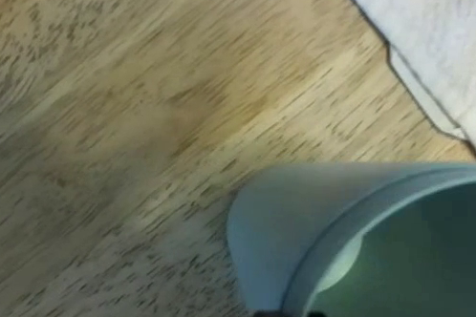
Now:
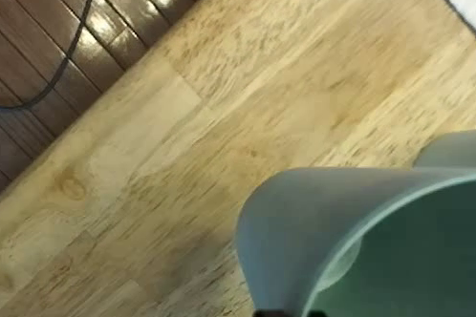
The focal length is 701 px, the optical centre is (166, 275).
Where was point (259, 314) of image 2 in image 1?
on the gripper
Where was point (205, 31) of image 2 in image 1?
out of view
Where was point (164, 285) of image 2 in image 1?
out of view
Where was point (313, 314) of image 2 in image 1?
on the gripper
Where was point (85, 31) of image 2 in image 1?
out of view
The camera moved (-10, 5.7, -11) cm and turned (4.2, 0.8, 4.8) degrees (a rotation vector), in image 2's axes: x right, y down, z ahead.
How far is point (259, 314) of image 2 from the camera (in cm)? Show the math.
Match in image 1: it moves with the camera, so can't triangulate
Depth by eye ≈ 16.7 cm
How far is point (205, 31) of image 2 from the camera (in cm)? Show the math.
Match in image 1: out of view, so can't triangulate
Depth by eye ≈ 38.3 cm
